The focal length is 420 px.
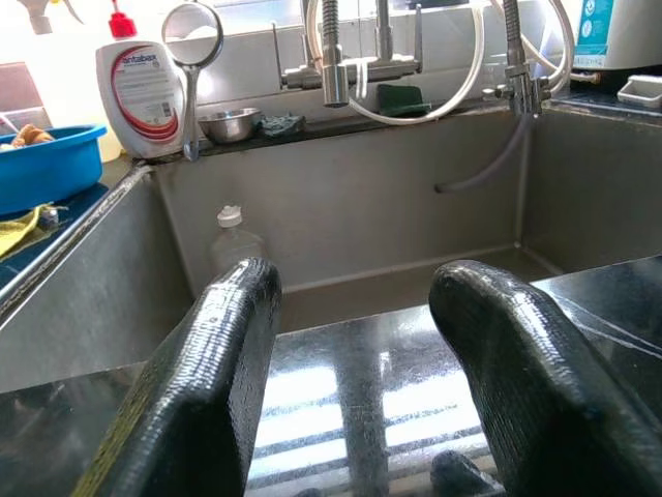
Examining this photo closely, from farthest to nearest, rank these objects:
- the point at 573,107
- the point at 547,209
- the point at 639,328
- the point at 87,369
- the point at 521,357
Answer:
the point at 547,209, the point at 573,107, the point at 87,369, the point at 639,328, the point at 521,357

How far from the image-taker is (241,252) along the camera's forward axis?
0.518 metres

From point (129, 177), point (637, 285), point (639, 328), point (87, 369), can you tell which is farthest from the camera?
point (129, 177)

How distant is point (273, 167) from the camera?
555 mm

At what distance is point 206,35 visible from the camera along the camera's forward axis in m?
0.519

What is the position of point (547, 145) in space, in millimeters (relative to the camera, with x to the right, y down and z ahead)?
(292, -141, 560)

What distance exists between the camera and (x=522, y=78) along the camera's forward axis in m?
0.442

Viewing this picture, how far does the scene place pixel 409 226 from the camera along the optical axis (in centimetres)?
62.8

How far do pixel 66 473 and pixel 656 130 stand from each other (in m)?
0.522

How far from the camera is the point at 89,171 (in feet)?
1.312

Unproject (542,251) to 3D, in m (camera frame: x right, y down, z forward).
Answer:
(0.310, 0.003, 0.610)

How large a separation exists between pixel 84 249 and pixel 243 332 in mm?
301

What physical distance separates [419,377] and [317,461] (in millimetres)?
42

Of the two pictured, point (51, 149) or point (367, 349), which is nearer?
point (367, 349)

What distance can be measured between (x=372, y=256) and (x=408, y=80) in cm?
26.3

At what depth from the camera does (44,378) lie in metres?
0.233

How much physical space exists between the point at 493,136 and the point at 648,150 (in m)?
0.209

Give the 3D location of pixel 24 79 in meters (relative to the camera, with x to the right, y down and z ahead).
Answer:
(-0.373, -0.205, 0.495)

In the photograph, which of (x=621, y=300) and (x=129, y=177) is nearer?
(x=621, y=300)

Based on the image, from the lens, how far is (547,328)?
64 mm

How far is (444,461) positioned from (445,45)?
601 mm

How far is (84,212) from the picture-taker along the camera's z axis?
344 millimetres

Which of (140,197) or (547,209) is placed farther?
(547,209)
